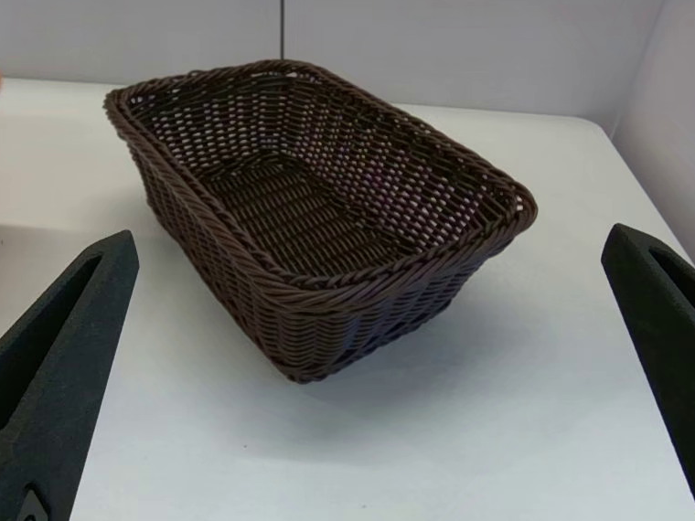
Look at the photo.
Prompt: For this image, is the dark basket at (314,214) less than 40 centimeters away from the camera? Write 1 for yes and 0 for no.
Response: 0

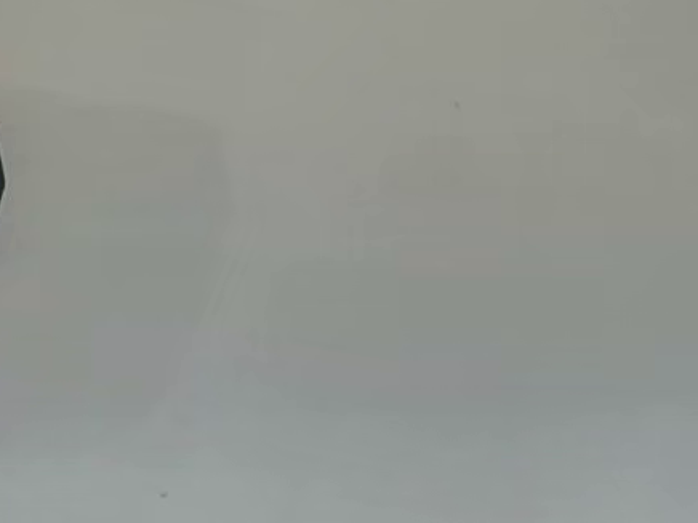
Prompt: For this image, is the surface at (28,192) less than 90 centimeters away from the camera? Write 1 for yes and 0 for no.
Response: 1

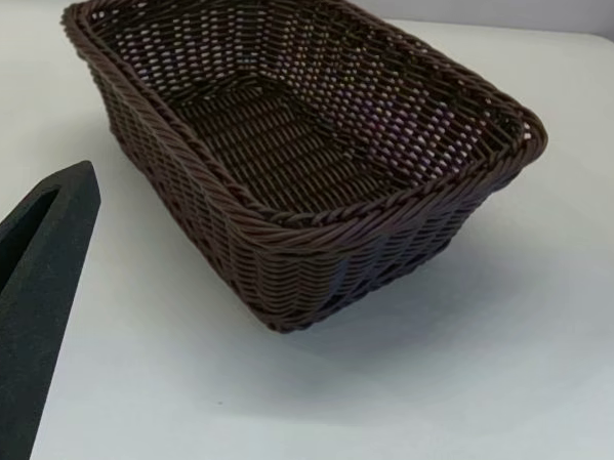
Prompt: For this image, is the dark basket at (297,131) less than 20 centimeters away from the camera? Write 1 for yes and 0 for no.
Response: 0

